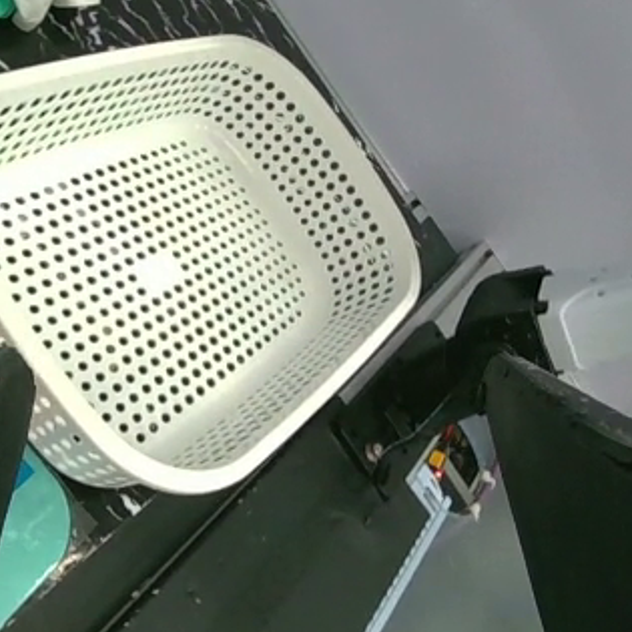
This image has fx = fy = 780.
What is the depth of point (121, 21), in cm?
64.6
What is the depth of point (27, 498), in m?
0.39
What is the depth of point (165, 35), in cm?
68.0
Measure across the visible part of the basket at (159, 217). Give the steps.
Physical size ≈ 24.2 cm
Edge pixels: (32, 69), (296, 431)
Apparent size = √((296 − 32)² + (431 − 69)²) = 448 px
